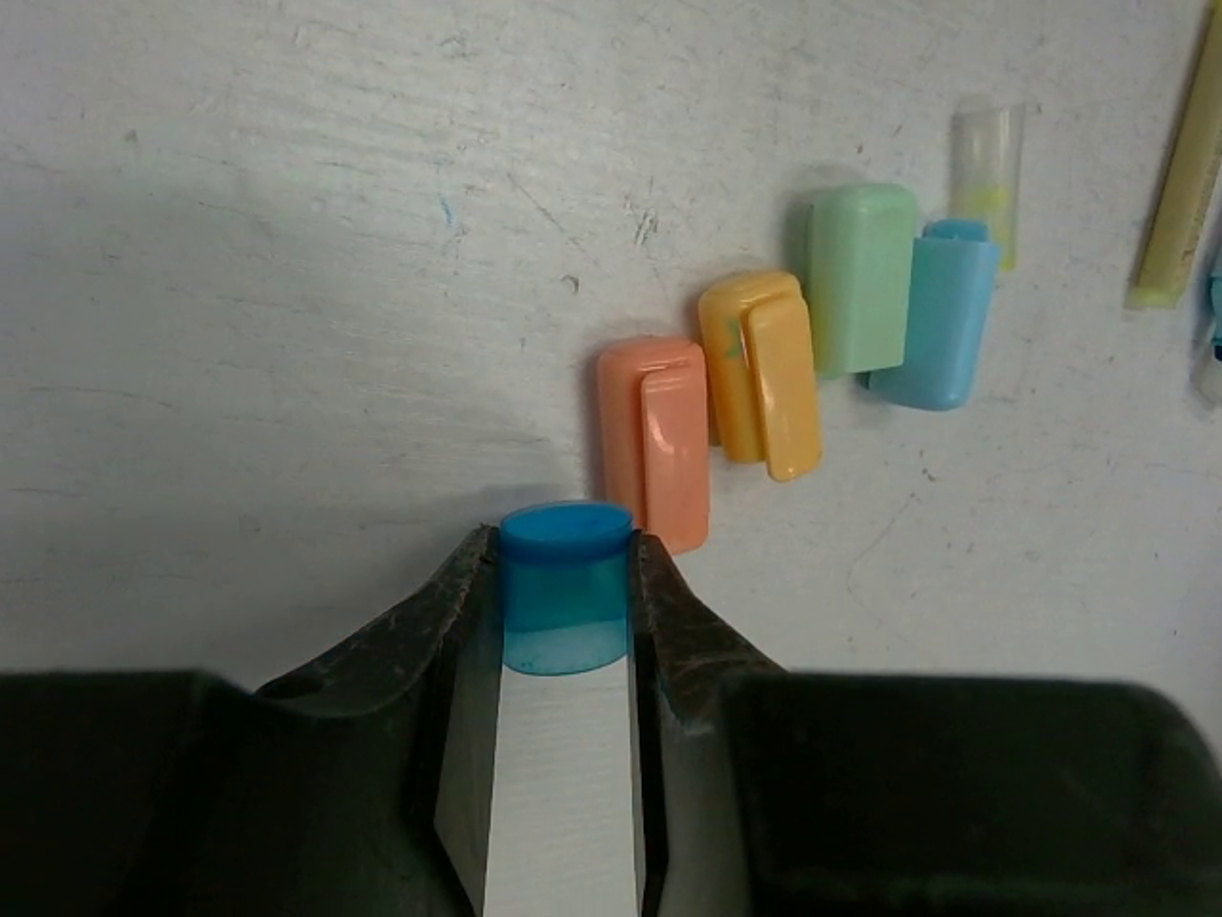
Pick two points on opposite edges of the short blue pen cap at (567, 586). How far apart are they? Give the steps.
True span ~ 3.2 cm
Opposite edges: (567, 503), (567, 673)
Span in pixels = 673 - 503 = 170 px
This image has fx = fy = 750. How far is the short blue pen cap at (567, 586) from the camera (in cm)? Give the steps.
Depth = focal length * true span / span in pixels = 750 * 3.2 / 170 = 14.1 cm
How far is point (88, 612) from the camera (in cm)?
13.8
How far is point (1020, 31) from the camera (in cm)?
18.1
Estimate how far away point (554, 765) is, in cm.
18.9
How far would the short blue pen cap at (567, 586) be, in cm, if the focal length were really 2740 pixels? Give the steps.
Depth = focal length * true span / span in pixels = 2740 * 3.2 / 170 = 51.6 cm
